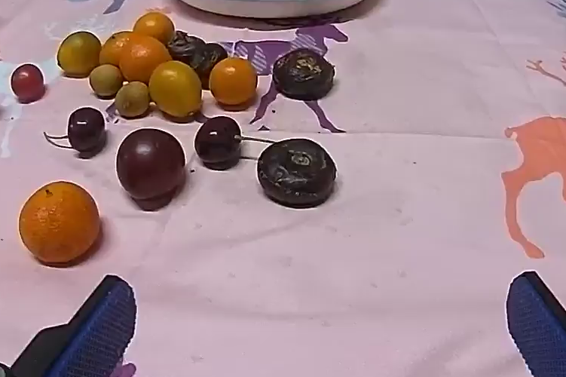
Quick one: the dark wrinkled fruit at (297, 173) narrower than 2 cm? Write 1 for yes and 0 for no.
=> 0
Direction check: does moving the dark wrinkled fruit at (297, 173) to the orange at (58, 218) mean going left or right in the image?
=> Left
